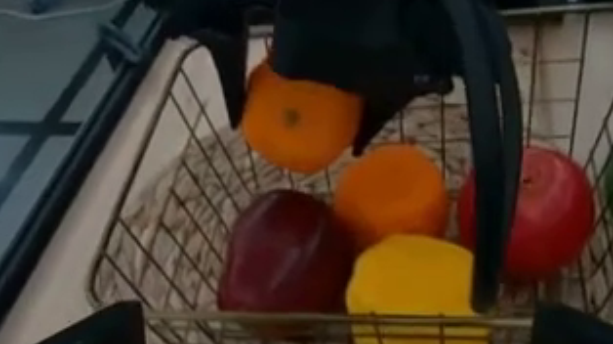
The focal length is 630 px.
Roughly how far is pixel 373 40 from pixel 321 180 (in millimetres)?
247

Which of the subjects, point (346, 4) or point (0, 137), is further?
point (0, 137)

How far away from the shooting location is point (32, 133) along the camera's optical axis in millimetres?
2110

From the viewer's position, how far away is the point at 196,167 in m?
0.542

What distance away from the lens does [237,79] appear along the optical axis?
350mm

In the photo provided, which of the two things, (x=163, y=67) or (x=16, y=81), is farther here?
(x=16, y=81)

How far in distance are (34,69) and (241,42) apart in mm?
2320

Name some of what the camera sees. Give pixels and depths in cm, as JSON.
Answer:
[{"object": "dark red apple", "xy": [287, 251], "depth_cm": 36.9}, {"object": "yellow pepper", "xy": [418, 292], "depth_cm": 33.3}]

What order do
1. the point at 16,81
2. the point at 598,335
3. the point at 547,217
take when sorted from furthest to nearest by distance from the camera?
the point at 16,81 → the point at 547,217 → the point at 598,335

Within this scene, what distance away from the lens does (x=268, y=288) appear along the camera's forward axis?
1.177ft

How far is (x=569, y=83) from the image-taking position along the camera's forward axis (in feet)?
1.803

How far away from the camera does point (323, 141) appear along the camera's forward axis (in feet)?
1.168

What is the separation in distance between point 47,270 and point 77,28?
2290 millimetres

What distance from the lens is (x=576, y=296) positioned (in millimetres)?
391

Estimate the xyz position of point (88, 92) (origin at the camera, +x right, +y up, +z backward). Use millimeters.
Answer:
(-764, 275, -2228)

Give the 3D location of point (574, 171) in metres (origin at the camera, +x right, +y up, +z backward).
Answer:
(0.156, 0.000, -0.370)

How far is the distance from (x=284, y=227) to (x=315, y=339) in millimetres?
79

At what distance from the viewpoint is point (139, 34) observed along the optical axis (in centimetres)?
69.3
